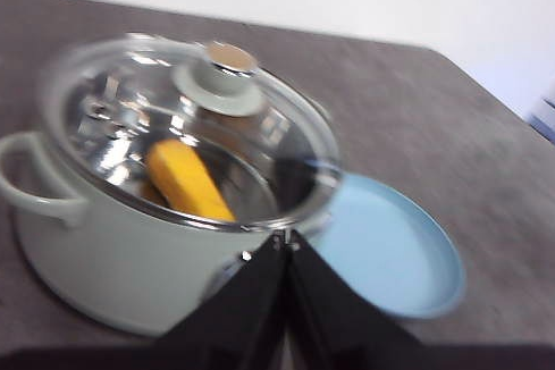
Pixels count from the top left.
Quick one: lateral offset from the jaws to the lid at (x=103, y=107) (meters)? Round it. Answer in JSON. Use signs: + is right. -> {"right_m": -0.15}
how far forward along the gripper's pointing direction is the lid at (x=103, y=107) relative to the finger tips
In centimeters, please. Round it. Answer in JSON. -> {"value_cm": 28}
